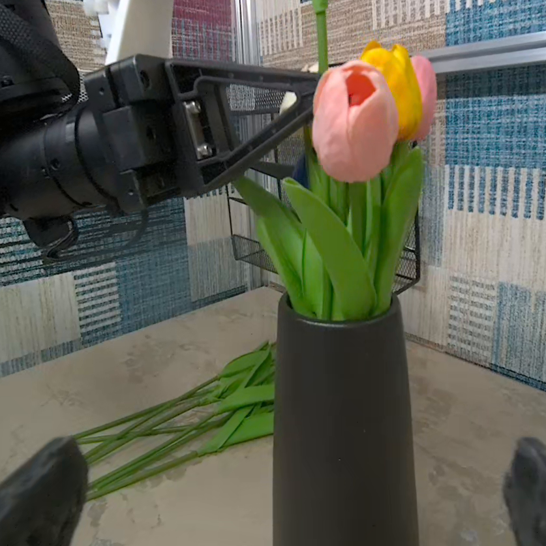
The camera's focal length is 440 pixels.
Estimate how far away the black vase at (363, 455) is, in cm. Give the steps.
True size: about 7.9 cm
Edges: (273, 455), (413, 455)
Apparent size = 413 - 273 = 140 px
Depth = focal length * true size / apparent size = 440 * 7.9 / 140 = 24.8 cm
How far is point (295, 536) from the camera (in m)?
0.249
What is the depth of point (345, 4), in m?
0.709
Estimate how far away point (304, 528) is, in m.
0.243
